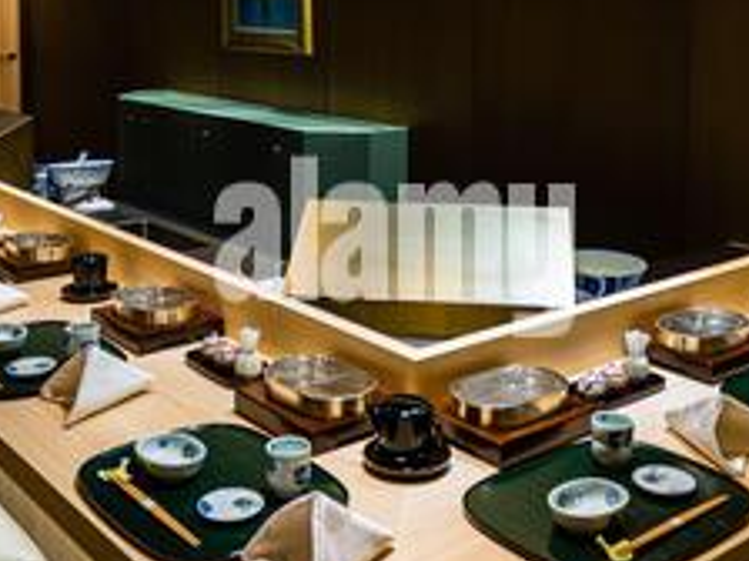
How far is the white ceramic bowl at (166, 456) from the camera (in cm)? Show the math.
Edge pixels: (132, 455), (207, 455)
Physical span ≈ 12.8 cm
Span in pixels = 207 − 132 = 75 px
Focal length ≈ 1160 px
Distance = focal length × physical span / span in pixels = 1160 × 12.8 / 75 = 198.0 cm
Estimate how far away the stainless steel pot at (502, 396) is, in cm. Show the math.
Edge pixels: (454, 410), (568, 381)
Physical span ≈ 22.1 cm
Span in pixels = √((568 − 454)² + (410 − 381)²) = 118 px
Distance = focal length × physical span / span in pixels = 1160 × 22.1 / 118 = 217.3 cm
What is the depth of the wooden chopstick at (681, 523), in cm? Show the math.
Edge pixels: (629, 546), (728, 494)
Physical span ≈ 17.1 cm
Span in pixels = √((728 − 629)² + (546 − 494)²) = 112 px
Distance = focal length × physical span / span in pixels = 1160 × 17.1 / 112 = 177.1 cm
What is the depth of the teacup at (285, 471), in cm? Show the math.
Edge pixels: (288, 434), (288, 499)
Physical span ≈ 10.5 cm
Span in pixels = 499 − 434 = 65 px
Distance = focal length × physical span / span in pixels = 1160 × 10.5 / 65 = 187.4 cm
